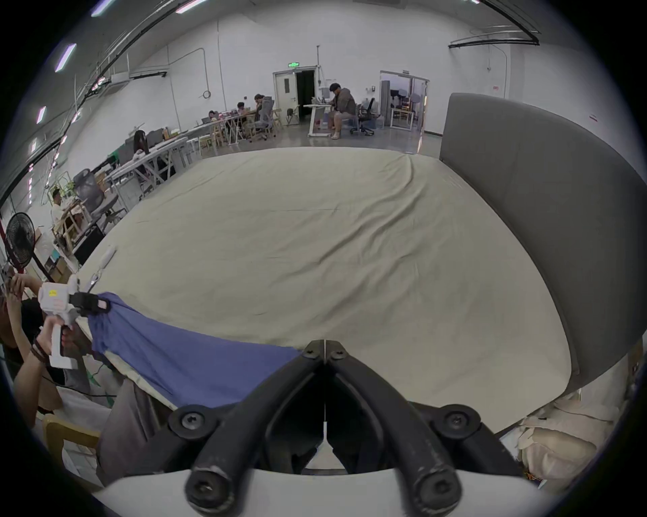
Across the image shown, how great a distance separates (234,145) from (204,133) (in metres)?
2.249

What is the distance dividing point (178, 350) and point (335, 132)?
163.74 inches

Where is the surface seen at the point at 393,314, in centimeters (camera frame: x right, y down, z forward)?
(12.7, 10.1, 32.5)

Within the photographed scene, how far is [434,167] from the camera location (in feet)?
3.000

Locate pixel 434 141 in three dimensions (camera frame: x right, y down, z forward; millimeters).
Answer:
(3281, -3446, 4340)

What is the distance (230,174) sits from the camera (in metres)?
0.873

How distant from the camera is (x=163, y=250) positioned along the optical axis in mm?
478

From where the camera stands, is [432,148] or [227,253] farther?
[432,148]

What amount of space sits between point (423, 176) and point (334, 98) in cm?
381.1

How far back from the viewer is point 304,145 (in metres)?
3.170

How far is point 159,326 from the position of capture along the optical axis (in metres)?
0.285

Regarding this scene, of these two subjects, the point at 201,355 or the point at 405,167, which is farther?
the point at 405,167

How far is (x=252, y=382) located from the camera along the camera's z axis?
23.7 cm

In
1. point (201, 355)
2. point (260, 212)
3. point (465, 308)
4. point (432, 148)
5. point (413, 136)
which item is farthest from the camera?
point (413, 136)

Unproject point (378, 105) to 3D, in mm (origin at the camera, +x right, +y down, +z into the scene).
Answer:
(1811, -5051, 4807)

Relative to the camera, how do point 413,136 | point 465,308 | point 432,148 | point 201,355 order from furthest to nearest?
point 413,136
point 432,148
point 465,308
point 201,355

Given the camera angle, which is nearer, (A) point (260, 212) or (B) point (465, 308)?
(B) point (465, 308)

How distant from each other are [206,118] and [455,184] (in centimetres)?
693.9

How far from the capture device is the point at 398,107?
493.0cm

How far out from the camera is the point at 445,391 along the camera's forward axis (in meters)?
0.216

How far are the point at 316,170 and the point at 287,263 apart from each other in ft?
1.914

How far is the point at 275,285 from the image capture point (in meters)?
0.383

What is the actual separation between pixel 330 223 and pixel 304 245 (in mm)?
109
